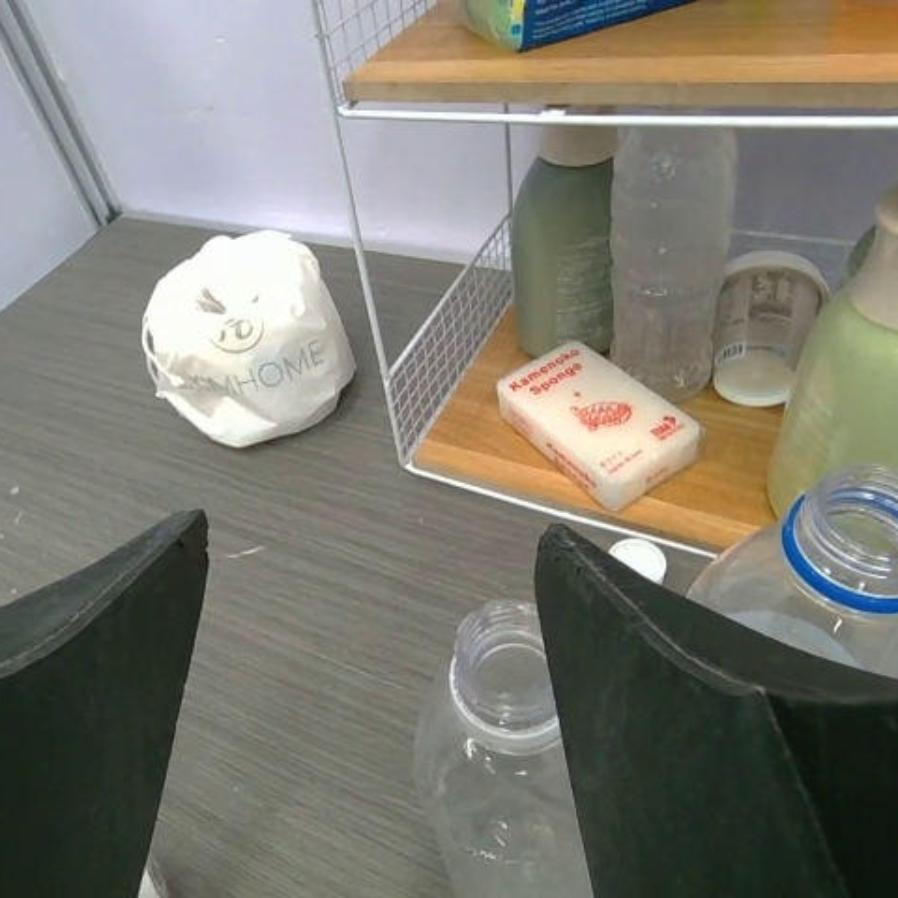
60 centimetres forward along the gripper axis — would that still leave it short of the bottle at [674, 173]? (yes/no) no
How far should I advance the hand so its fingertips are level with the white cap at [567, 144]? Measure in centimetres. about 31.2 centimetres
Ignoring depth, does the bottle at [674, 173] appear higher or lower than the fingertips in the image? higher
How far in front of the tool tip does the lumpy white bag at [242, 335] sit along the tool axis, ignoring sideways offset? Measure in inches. about 10.6 inches
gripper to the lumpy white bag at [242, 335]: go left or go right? left
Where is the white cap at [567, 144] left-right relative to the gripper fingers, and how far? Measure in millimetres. 106 millimetres right
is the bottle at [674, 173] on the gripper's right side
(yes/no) yes
